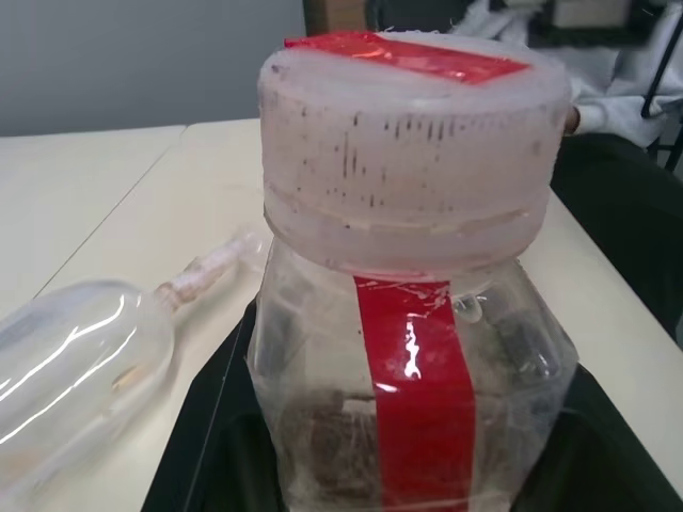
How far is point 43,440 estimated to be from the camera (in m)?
0.180

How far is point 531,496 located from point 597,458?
0.038 feet

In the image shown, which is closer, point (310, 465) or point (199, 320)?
point (310, 465)

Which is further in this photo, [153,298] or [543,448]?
[153,298]

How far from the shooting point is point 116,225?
0.358 m

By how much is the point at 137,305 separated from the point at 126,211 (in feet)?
0.685

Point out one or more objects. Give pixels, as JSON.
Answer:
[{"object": "wine glass", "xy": [75, 364]}, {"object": "bottle", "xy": [416, 364]}]

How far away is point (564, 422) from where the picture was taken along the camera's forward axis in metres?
0.060

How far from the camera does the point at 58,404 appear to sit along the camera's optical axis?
0.185 m

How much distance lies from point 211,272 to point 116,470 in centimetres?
10.4

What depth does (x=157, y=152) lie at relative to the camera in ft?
1.574

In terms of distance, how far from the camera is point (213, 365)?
6.7cm

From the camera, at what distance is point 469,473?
0.058m

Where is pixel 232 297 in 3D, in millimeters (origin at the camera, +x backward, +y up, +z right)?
(-266, -23, -69)

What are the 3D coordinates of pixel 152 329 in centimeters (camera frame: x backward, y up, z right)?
(-20.4, -3.4, -9.2)

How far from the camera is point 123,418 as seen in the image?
0.651 feet

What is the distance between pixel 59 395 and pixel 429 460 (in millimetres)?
191
